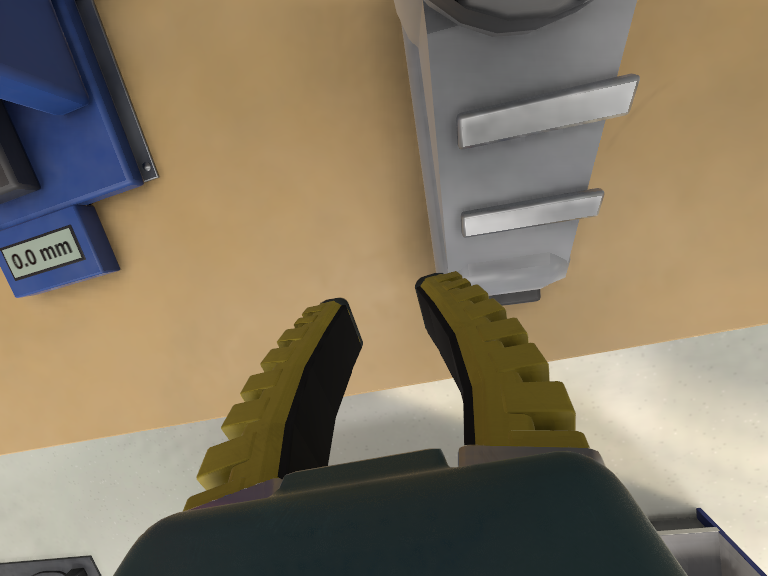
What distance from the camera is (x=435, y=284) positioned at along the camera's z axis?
4.86 inches

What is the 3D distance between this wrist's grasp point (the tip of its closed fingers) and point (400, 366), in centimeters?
17.4

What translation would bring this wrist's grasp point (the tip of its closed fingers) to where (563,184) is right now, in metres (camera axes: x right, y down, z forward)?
(0.098, -0.071, 0.025)

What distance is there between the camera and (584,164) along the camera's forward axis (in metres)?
0.157

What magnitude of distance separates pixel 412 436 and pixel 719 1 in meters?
1.429

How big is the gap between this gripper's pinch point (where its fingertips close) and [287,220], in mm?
190

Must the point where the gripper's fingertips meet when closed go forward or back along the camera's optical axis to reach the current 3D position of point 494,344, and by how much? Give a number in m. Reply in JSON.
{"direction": "back", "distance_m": 0.058}

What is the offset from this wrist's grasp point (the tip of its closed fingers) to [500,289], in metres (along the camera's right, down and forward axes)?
(0.081, -0.013, 0.071)

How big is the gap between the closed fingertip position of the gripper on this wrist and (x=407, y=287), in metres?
0.145

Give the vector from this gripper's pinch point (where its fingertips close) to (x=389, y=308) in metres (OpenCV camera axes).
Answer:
(0.004, 0.006, 0.150)

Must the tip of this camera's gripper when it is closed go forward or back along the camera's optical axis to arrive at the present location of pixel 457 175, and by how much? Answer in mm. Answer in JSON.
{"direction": "forward", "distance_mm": 23}

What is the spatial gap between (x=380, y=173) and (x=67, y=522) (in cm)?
281.5

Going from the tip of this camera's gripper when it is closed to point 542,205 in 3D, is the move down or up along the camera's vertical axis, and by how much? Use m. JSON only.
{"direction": "up", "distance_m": 0.060}

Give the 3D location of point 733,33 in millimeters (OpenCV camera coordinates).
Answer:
(252, -183, 214)

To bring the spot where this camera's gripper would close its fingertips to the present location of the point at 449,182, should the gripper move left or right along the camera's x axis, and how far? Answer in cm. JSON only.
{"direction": "right", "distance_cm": 3.5}

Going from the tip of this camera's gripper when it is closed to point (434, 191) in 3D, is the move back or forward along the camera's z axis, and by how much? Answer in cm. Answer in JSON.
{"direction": "forward", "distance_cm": 6.4}

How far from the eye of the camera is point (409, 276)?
0.920 feet

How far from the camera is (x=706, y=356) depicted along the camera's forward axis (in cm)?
110.7

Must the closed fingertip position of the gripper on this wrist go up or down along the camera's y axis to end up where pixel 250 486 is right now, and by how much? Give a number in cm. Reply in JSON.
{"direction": "down", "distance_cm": 2.7}

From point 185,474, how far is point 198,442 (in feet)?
0.750
